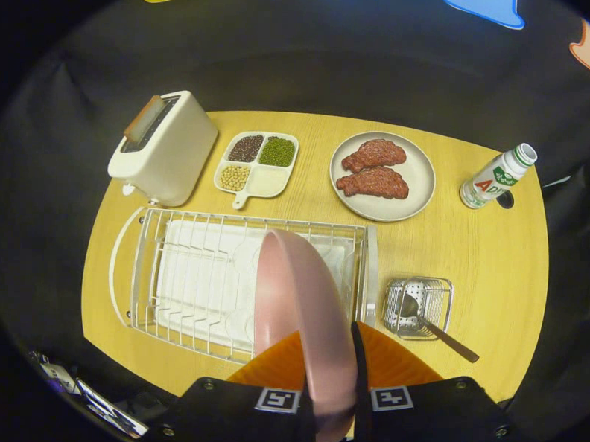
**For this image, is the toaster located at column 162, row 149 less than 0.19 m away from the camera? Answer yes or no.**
no

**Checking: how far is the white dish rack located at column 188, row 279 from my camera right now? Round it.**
0.42 m

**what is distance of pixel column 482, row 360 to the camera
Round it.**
0.27 m

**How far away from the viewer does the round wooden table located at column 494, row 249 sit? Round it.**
0.36 m

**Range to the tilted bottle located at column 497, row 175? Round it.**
0.28 m

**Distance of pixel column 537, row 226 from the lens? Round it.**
0.35 m

